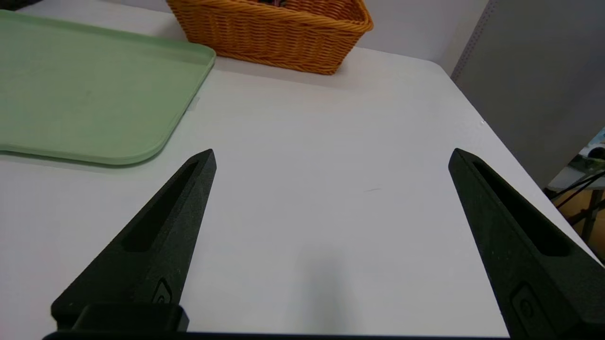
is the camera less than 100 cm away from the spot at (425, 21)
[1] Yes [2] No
1
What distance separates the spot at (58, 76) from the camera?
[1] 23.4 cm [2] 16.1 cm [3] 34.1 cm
3
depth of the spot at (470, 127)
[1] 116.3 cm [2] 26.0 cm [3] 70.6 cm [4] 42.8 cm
4
